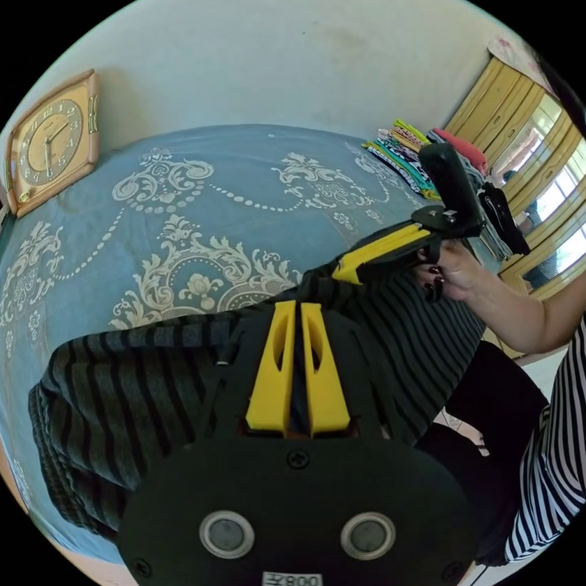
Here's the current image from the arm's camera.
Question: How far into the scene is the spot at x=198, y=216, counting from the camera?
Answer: 11.2 inches

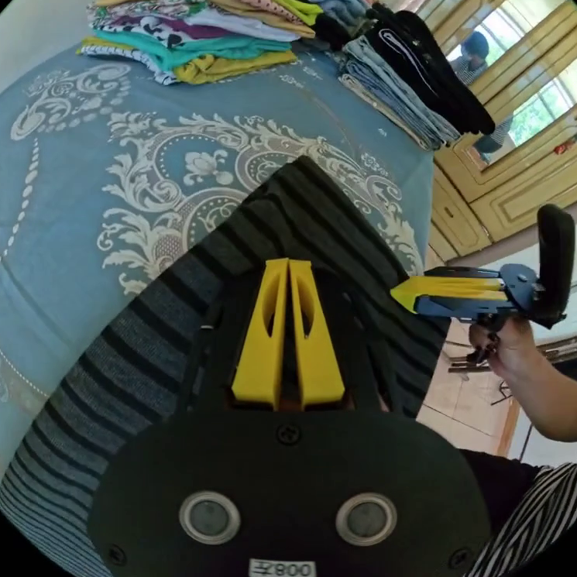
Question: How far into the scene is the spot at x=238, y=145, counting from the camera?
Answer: 8.0 inches

